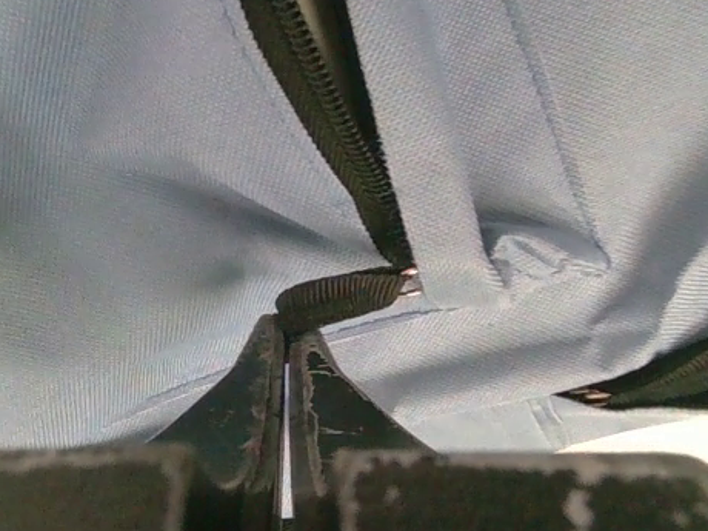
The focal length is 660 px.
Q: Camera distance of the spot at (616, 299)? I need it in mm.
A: The spot at (616, 299) lies at roughly 173mm from the camera.
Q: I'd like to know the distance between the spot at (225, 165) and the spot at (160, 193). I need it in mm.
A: As the crow flies, the spot at (225, 165) to the spot at (160, 193) is 21mm.
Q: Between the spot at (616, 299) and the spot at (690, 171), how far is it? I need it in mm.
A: A straight line from the spot at (690, 171) to the spot at (616, 299) would be 35mm long.
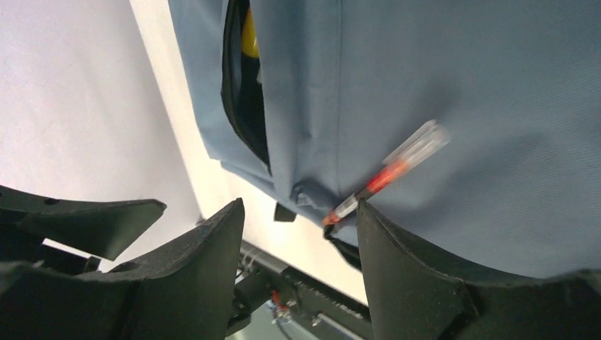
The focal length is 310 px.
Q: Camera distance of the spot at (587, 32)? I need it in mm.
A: The spot at (587, 32) lies at roughly 108mm from the camera.
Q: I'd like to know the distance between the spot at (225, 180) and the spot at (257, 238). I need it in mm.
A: As the crow flies, the spot at (225, 180) to the spot at (257, 238) is 127mm.
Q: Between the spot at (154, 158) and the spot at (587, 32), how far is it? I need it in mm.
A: A straight line from the spot at (587, 32) to the spot at (154, 158) would be 768mm long.
